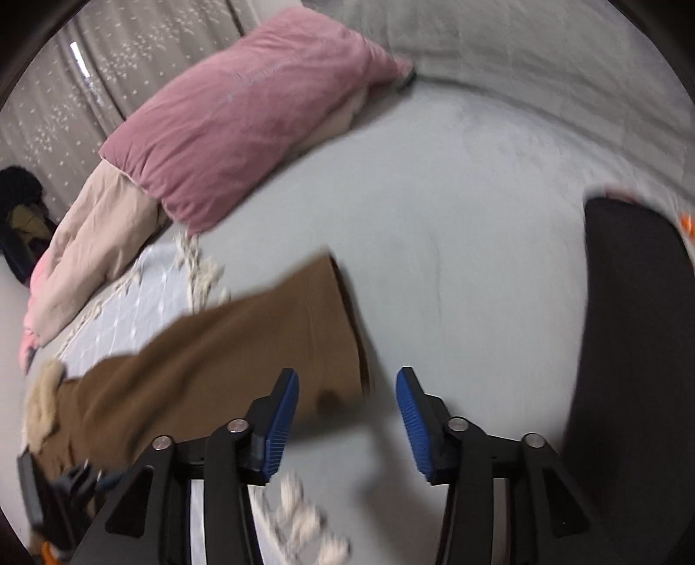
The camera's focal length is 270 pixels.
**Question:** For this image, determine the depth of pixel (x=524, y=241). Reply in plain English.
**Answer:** From the lens, pixel (x=524, y=241) is about 20.3 centimetres away.

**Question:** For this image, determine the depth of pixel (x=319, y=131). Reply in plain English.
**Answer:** From the lens, pixel (x=319, y=131) is about 42.4 centimetres away.

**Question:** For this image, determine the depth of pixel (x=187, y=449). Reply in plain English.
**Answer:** From the lens, pixel (x=187, y=449) is about 6.6 centimetres away.

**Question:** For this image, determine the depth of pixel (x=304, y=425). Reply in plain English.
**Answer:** From the lens, pixel (x=304, y=425) is about 15.8 centimetres away.

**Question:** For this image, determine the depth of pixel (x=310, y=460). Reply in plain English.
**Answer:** From the lens, pixel (x=310, y=460) is about 14.3 centimetres away.

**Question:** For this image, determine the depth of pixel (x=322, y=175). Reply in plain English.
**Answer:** From the lens, pixel (x=322, y=175) is about 34.4 centimetres away.

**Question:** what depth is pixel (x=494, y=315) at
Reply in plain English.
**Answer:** Looking through the camera, pixel (x=494, y=315) is about 17.2 centimetres away.

